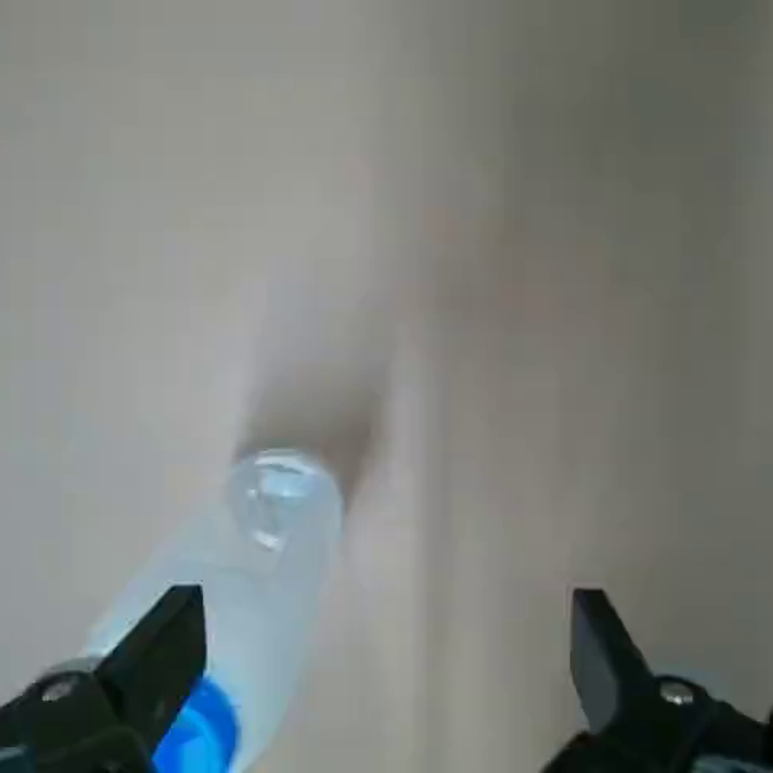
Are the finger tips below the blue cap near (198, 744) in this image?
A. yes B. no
B. no
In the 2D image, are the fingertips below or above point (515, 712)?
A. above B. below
A. above
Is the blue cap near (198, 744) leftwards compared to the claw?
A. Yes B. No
A. Yes
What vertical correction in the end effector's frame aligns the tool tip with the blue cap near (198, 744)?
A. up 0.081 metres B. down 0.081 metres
B. down 0.081 metres
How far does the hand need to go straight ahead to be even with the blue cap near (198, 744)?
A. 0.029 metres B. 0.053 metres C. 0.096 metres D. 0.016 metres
B. 0.053 metres
